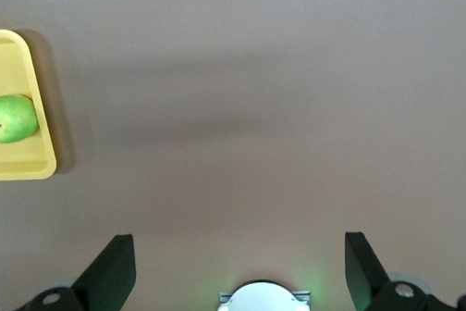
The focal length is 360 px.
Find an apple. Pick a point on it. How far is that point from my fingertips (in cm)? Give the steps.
Where the fingertips would meet: pixel (240, 240), depth ≈ 16.4 cm
Apple: pixel (7, 118), depth ≈ 56.7 cm
Forward = object depth − fingertip depth = 56.7 − 16.4 = 40.3 cm
Right of the fingertips ≈ -39.9 cm
Down from the fingertips ≈ -4.7 cm
Distance = √(forward² + right² + down²) = √(40.3² + (-39.9)² + (-4.7)²) = 56.9 cm
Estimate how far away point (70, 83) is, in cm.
61.3
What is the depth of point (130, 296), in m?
0.749
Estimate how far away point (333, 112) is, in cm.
61.0
